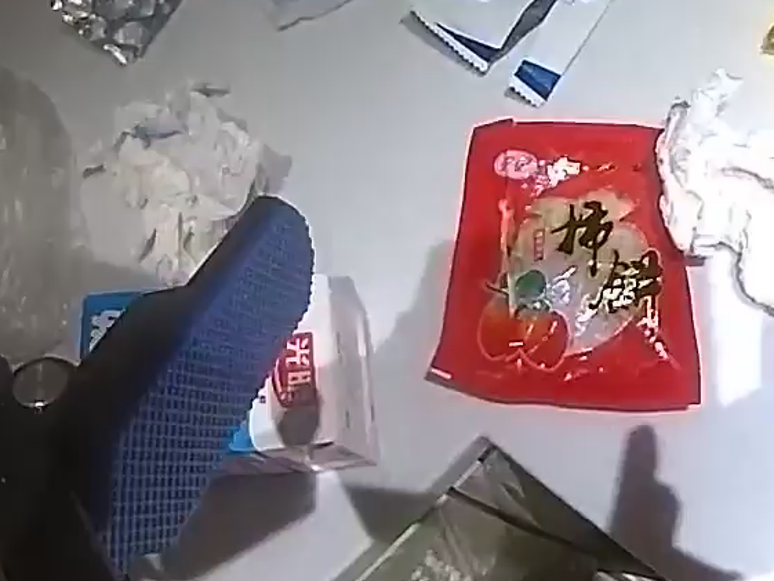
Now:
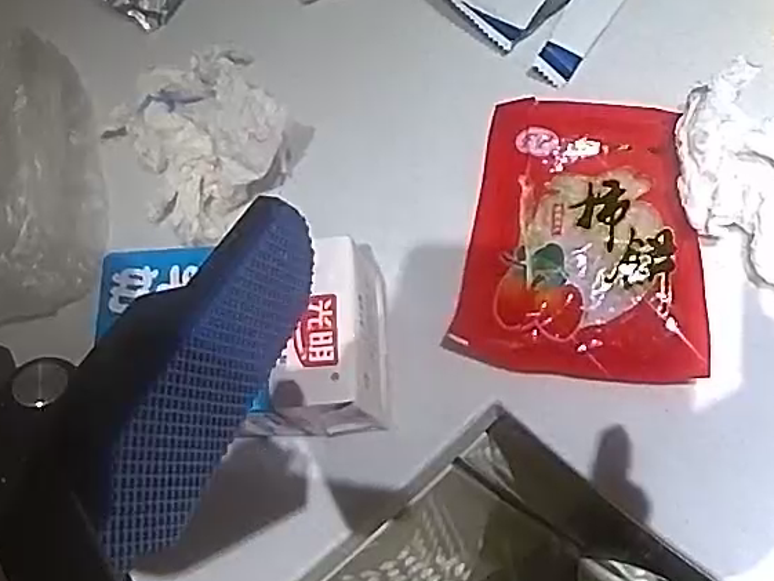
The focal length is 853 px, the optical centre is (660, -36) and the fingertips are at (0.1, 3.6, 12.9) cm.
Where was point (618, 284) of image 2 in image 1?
[603, 310]
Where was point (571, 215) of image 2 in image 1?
[553, 240]
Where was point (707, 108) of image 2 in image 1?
[688, 124]
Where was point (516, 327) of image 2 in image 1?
[500, 358]
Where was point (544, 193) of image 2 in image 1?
[525, 218]
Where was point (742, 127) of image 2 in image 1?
[726, 142]
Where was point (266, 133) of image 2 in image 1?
[240, 167]
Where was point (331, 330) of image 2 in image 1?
[309, 370]
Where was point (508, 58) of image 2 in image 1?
[484, 79]
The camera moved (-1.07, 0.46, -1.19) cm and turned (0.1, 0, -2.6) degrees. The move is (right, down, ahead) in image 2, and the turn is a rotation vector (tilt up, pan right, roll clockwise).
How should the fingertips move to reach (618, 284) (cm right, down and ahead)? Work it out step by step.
Match in image 1: (603, 310)
Lens distortion: too large to triangulate
Depth by eye ≈ 29.8 cm
Right of the camera ≈ -1.5 cm
Down from the camera ≈ 11.8 cm
Offset = (right, down, depth) - fingertips = (-1.5, 11.8, 29.8) - (0.1, 3.6, 12.9) = (-1.6, 8.2, 16.9) cm
Is that point where the fingertips would close? no
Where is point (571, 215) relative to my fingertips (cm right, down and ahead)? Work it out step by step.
Match in image 1: (553, 240)
Lens distortion: too large to triangulate
Depth by eye ≈ 31.6 cm
Right of the camera ≈ -3.4 cm
Down from the camera ≈ 9.7 cm
Offset = (right, down, depth) - fingertips = (-3.4, 9.7, 31.6) - (0.1, 3.6, 12.9) = (-3.5, 6.1, 18.7) cm
Is that point where the fingertips would close? no
